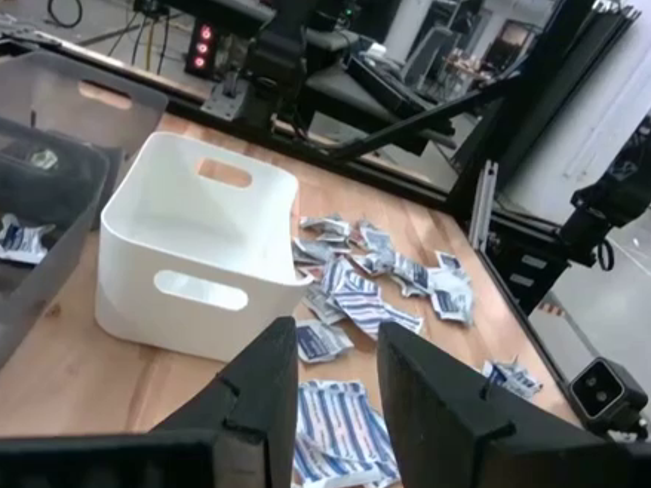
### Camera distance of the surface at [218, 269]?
~0.272m.

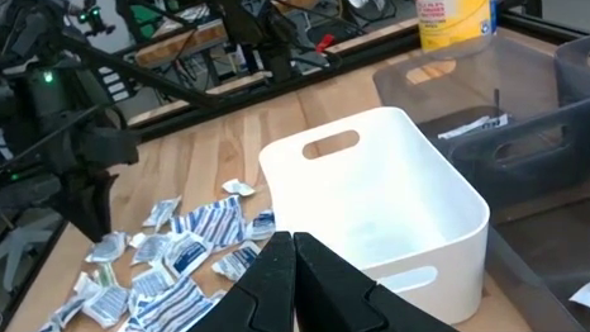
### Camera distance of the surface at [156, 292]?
~0.381m.

